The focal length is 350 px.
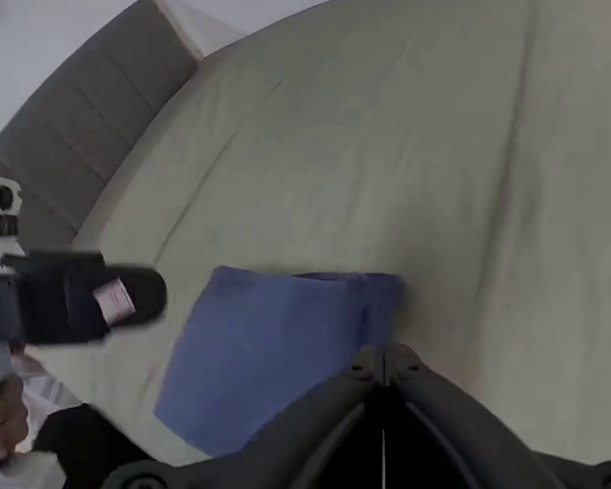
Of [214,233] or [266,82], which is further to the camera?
[266,82]

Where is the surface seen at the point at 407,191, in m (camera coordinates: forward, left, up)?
(0.349, -0.107, 0.056)

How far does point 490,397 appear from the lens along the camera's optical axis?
0.210 metres

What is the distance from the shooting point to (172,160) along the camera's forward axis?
2.348 feet

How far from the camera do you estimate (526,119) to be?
1.033ft

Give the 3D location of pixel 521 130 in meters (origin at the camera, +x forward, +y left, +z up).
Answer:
(0.311, -0.233, 0.123)

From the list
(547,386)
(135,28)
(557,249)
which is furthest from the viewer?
(135,28)

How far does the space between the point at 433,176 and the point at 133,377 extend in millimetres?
448

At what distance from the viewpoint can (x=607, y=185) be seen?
22.9cm

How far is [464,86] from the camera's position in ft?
1.294

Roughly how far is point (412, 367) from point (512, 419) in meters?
0.178

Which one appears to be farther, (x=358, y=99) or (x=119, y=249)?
(x=119, y=249)

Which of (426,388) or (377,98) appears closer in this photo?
(426,388)

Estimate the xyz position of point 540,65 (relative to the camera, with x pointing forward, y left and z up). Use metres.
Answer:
(0.347, -0.311, 0.242)

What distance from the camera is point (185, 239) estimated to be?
1.683 feet

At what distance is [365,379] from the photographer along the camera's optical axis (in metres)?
0.089

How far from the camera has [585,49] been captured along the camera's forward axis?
12.61 inches

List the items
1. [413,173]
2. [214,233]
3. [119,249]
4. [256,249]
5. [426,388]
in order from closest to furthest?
[426,388] → [413,173] → [256,249] → [214,233] → [119,249]

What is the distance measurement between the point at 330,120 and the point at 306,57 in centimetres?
31.0

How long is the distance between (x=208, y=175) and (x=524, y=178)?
490 millimetres

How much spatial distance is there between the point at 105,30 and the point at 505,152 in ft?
3.972

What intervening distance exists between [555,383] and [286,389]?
0.673ft

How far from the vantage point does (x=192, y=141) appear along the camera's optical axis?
71.8 cm
